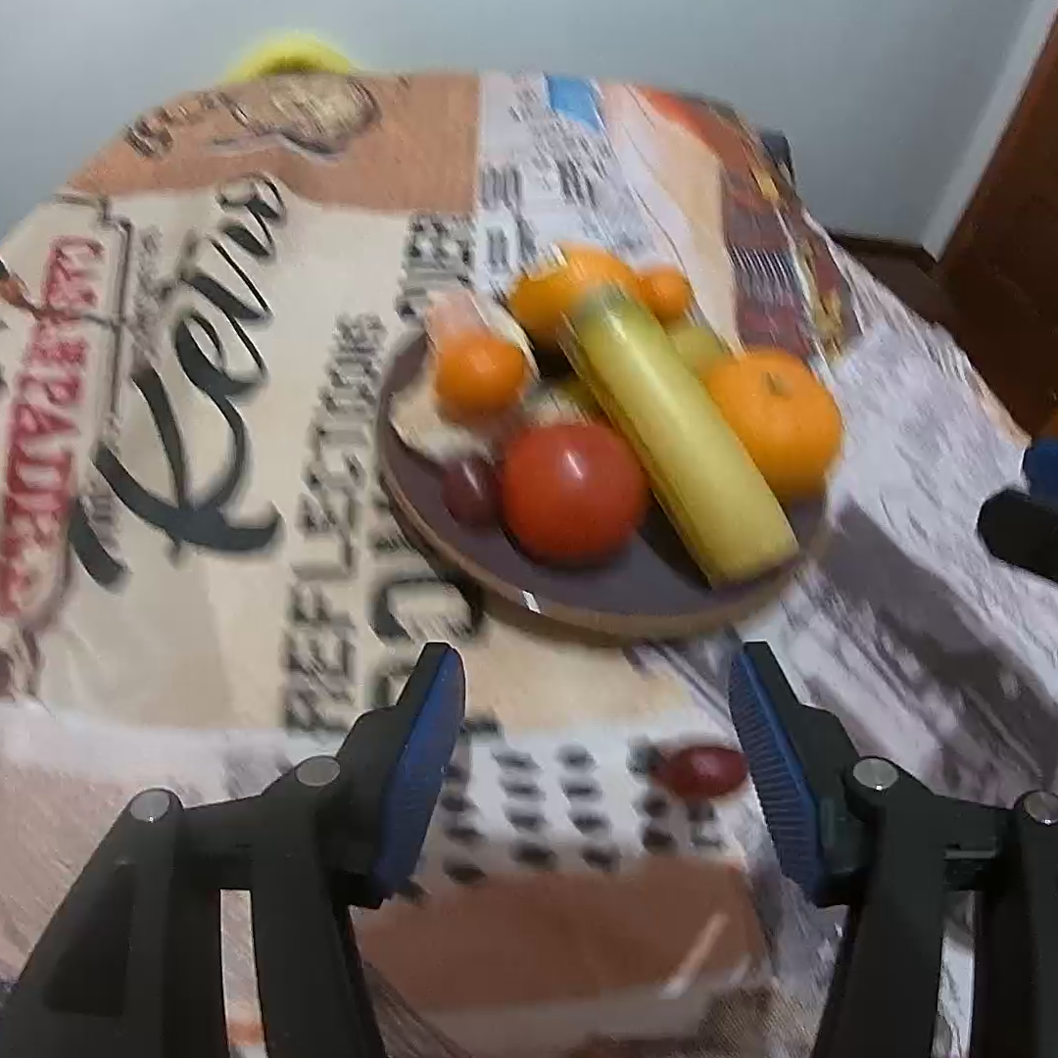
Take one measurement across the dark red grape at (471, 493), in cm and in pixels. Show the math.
Real size ≈ 2.4 cm
Edges: (471, 457), (471, 527)
Size in pixels = 527 - 457 = 70 px
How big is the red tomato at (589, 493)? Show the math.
Real size ≈ 4.7 cm
Edges: (502, 493), (649, 493)
Size in pixels = 649 - 502 = 147 px
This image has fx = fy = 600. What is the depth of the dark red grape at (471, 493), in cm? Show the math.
Depth = focal length × real size / size in pixels = 600 × 2.4 / 70 = 20.6 cm
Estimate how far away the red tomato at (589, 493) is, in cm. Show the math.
Depth = focal length × real size / size in pixels = 600 × 4.7 / 147 = 19.2 cm
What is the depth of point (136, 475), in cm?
18.8
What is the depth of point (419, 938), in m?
0.127
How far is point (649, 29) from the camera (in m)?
1.039
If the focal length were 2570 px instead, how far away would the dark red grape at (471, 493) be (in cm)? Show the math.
Depth = focal length × real size / size in pixels = 2570 × 2.4 / 70 = 88.1 cm
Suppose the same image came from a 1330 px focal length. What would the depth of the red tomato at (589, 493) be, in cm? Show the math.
Depth = focal length × real size / size in pixels = 1330 × 4.7 / 147 = 42.5 cm
